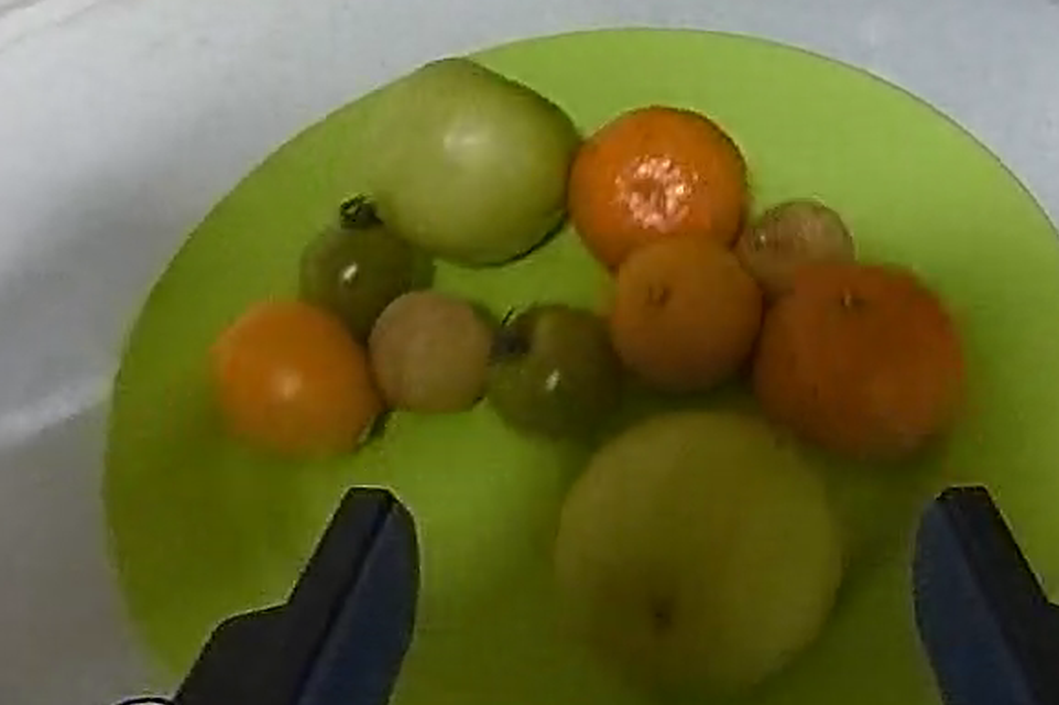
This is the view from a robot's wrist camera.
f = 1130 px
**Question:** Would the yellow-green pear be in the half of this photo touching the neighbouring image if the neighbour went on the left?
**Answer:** No.

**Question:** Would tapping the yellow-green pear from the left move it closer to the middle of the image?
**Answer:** No.

